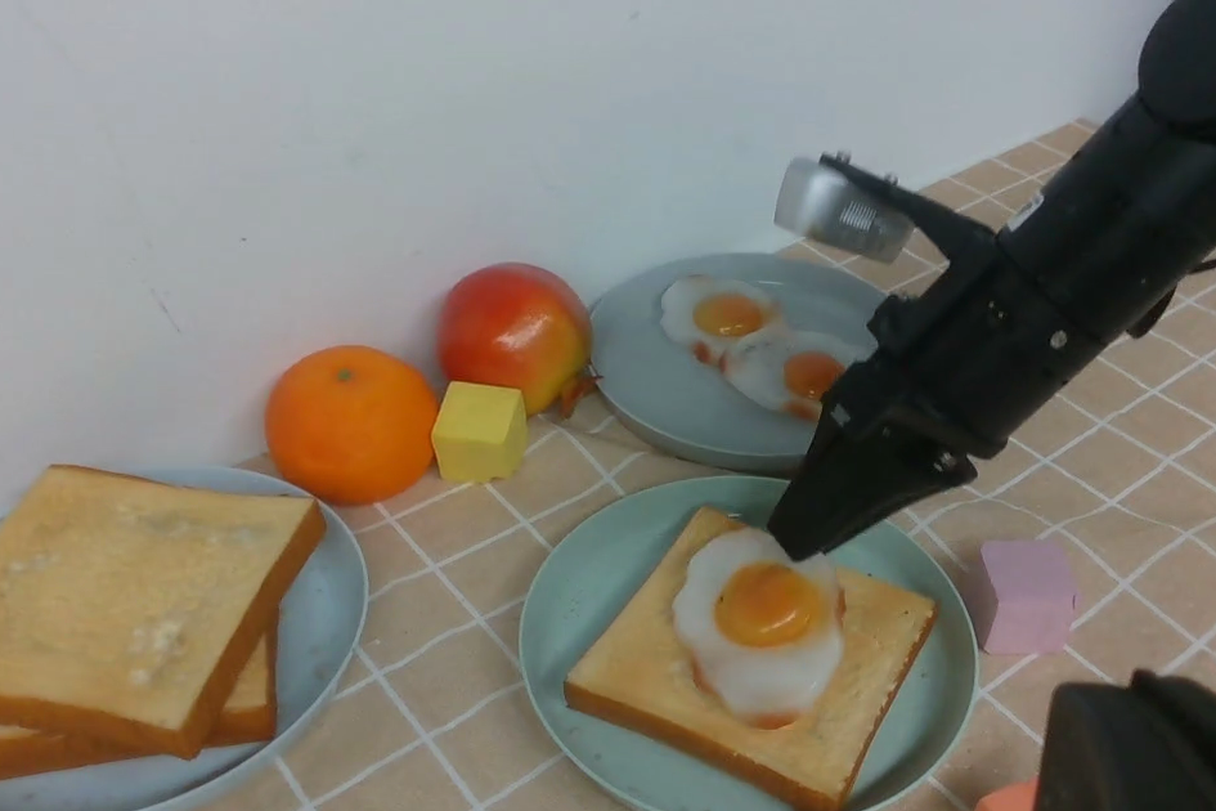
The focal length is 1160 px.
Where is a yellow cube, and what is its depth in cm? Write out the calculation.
Location: (480, 433)
Endpoints: (479, 384), (479, 482)
Span in pixels = 482 − 384 = 98 px
Physical span ≈ 4.6 cm
Depth = focal length × physical span ÷ span in pixels = 1160 × 4.6 ÷ 98 = 54.4 cm
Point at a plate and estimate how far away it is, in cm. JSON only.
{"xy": [113, 796], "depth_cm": 41.7}
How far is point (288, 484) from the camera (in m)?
0.524
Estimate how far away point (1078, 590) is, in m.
0.521
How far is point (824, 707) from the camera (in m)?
0.446
